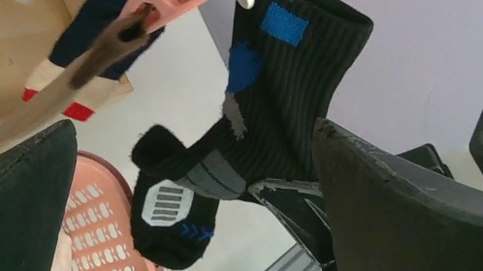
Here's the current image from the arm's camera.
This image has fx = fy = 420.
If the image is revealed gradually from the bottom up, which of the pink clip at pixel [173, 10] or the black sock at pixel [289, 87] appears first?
the black sock
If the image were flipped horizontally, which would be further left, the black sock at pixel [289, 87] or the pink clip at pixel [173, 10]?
the black sock
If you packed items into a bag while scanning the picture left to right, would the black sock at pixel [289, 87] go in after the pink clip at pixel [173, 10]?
yes
